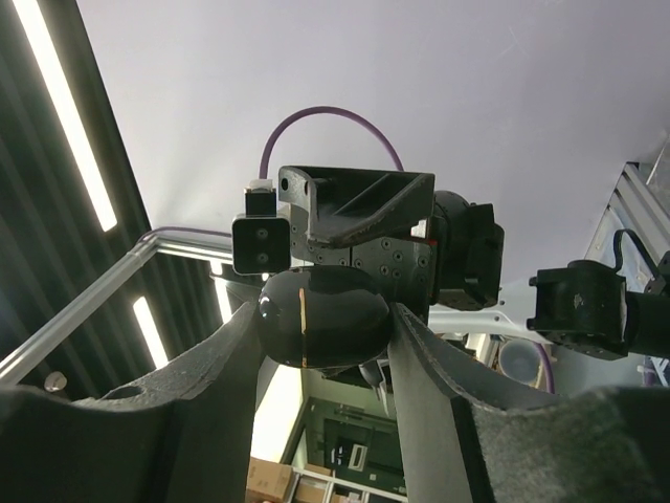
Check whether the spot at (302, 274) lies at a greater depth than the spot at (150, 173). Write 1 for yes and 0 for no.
0

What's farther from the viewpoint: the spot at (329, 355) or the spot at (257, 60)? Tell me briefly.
Farther: the spot at (257, 60)

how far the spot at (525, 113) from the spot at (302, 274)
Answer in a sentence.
The distance is about 60.8 cm.

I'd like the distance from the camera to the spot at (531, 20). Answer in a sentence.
The depth is 55.0 cm.

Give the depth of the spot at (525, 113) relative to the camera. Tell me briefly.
Looks like 62.0 cm.

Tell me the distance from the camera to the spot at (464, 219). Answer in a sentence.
Its depth is about 30.8 cm.

